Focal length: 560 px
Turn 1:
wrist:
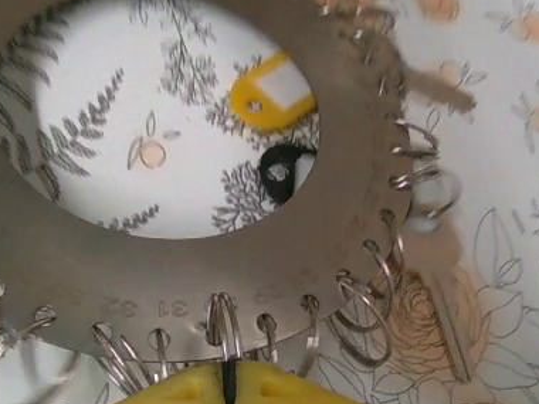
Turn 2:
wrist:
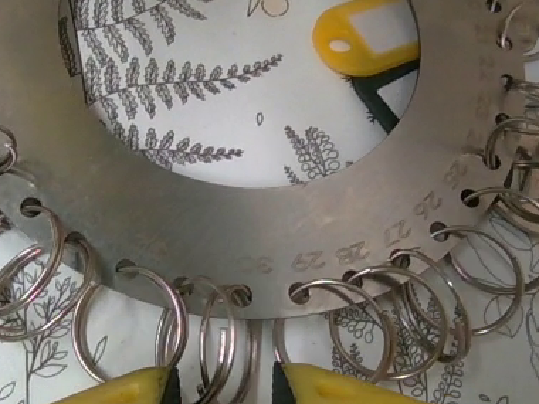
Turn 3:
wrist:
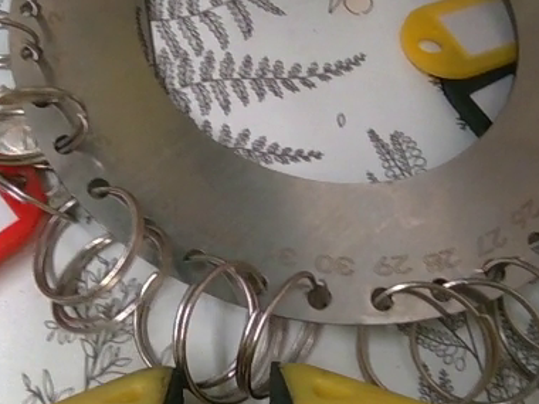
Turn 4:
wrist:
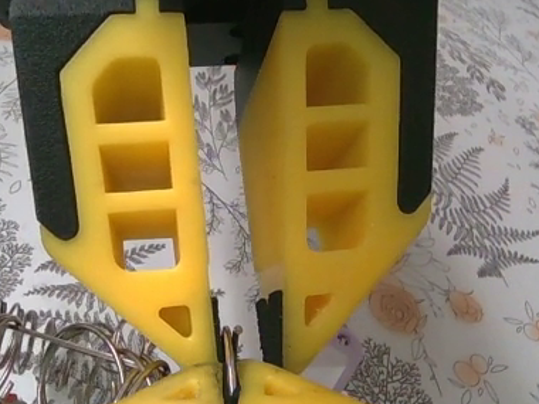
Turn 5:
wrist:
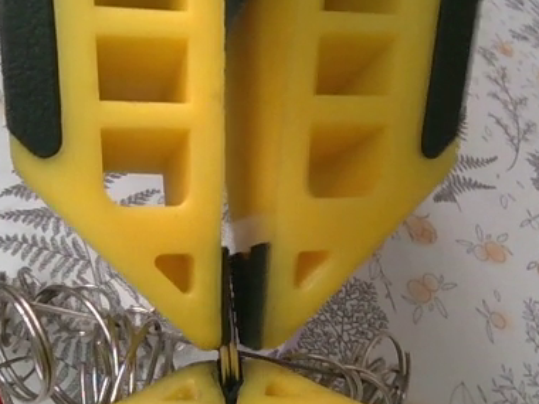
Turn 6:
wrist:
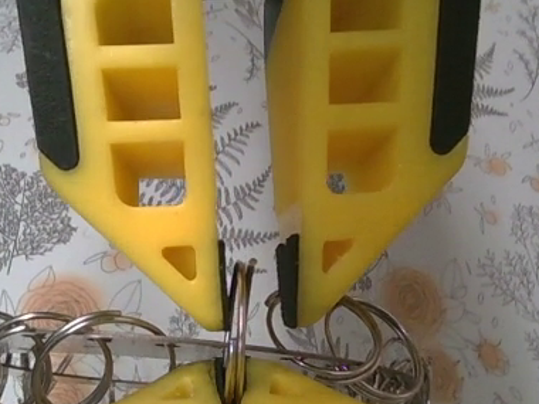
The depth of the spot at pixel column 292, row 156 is 3.7 inches.
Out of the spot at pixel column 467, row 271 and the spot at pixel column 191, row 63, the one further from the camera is the spot at pixel column 467, row 271.
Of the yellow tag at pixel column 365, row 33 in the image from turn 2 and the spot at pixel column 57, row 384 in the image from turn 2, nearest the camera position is the spot at pixel column 57, row 384 in the image from turn 2.
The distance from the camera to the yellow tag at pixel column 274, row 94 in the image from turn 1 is 6.7 inches.
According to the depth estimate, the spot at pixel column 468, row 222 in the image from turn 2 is 4.9 inches from the camera.
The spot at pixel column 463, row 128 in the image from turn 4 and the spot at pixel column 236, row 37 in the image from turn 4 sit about 12.3 inches from each other.
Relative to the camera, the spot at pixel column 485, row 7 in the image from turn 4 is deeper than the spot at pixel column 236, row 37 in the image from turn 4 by 17.3 inches.
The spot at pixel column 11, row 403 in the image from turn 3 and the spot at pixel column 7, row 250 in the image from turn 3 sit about 1.0 inches from each other.
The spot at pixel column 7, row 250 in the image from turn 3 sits 3.8 inches from the camera.
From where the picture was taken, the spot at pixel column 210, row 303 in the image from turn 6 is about 3.4 inches away.
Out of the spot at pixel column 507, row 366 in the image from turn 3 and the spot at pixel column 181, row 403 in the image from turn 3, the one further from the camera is the spot at pixel column 507, row 366 in the image from turn 3.
